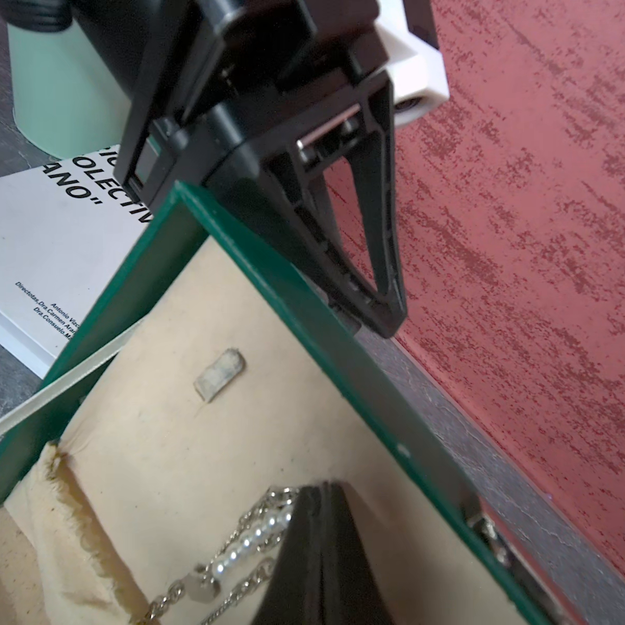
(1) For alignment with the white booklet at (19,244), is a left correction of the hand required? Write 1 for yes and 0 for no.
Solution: 1
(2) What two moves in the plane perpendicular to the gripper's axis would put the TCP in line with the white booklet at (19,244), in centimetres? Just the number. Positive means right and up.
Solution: (-19.0, 2.2)
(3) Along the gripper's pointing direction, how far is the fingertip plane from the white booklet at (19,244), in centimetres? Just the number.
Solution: 15.0
